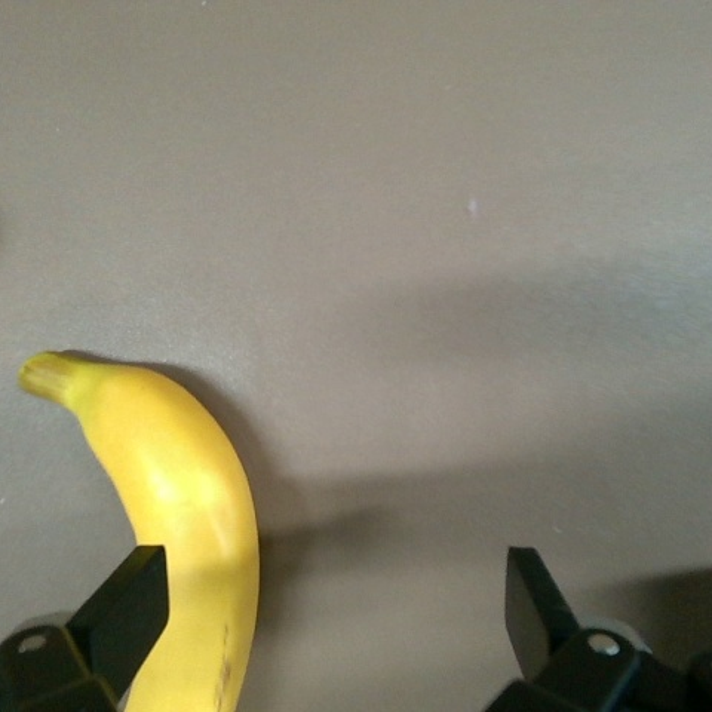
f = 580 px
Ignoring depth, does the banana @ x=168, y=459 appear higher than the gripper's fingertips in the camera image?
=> yes
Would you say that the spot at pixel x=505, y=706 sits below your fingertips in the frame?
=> yes
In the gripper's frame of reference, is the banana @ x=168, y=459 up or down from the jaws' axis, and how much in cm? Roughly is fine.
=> 3 cm up
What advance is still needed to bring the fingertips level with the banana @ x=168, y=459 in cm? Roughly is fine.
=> 2 cm
